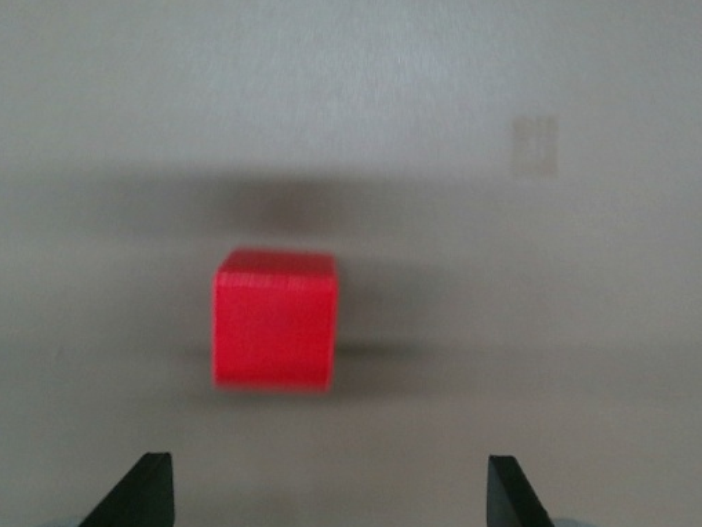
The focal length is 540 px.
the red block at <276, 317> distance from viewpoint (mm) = 207
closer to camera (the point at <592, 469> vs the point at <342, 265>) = point at <342, 265>
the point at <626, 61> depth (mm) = 247
